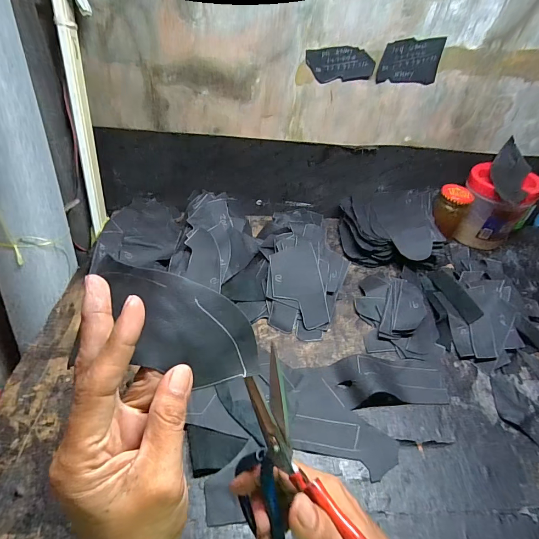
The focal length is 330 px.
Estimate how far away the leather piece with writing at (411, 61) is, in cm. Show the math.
Edges: (376, 83), (446, 37)
Physical size ≈ 14.6 cm
Size in pixels = sqrt((446 - 376)^2 + (83 - 37)^2) = 84 px
Distance = focal length * physical size / size in pixels = 330 * 14.6 / 84 = 57.4 cm
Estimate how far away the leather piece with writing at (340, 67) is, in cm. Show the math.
Edges: (307, 66), (374, 60)
Physical size ≈ 11.9 cm
Size in pixels = sqrt((374 - 307)^2 + (66 - 60)^2) = 67 px
Distance = focal length * physical size / size in pixels = 330 * 11.9 / 67 = 58.6 cm
